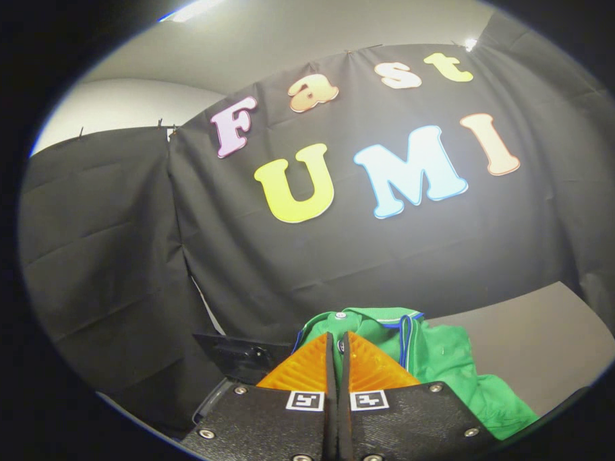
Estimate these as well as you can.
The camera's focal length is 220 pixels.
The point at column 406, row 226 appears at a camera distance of 72 centimetres.
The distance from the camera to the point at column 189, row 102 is 159 centimetres.
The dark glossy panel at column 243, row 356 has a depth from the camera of 40 centimetres.
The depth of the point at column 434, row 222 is 67 centimetres.
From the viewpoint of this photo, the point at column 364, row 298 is 78 centimetres away.
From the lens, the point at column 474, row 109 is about 53 centimetres away.
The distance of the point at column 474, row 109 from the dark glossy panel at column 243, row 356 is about 116 centimetres.
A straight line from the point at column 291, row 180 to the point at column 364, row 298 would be 60 centimetres long.
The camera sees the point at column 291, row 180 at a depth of 87 centimetres.
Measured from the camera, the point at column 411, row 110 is 66 centimetres away.
